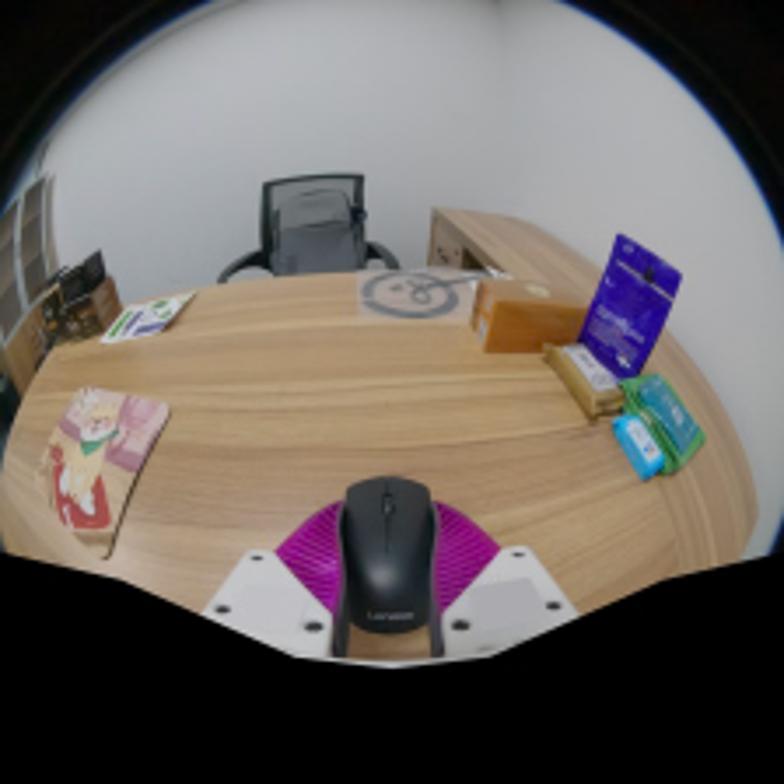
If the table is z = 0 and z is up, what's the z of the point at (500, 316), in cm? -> 5.3
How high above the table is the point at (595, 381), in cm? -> 3.3
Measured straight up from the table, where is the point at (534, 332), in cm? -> 3.3
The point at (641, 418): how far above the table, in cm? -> 2.0
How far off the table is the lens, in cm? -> 22.8
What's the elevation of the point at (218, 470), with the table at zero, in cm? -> 0.0
